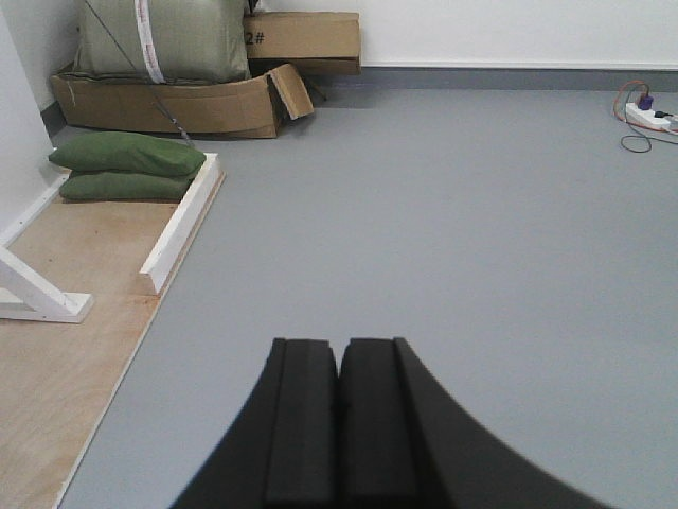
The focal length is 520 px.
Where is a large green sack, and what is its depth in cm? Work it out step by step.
Pixel: (196, 34)
Edge pixels: (81, 41), (244, 41)
Size in pixels = 244 - 81 = 163 px
Physical size ≈ 59.1 cm
Depth = focal length × physical size / size in pixels = 520 × 59.1 / 163 = 188.5 cm
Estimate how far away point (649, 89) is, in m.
2.481
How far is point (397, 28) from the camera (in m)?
2.416
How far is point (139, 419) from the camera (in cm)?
113.5
